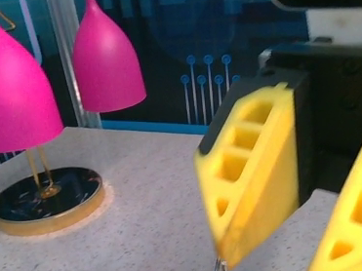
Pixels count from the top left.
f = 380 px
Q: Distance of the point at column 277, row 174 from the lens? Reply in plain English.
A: The camera is separated from the point at column 277, row 174 by 13.2 centimeters.
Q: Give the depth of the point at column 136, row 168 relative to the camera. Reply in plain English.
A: The camera sees the point at column 136, row 168 at a depth of 63.5 centimeters.
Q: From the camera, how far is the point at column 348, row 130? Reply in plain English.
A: The distance from the camera to the point at column 348, row 130 is 15.0 centimeters.
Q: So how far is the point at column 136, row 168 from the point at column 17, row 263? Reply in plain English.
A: The Euclidean distance from the point at column 136, row 168 to the point at column 17, row 263 measures 24.6 centimeters.
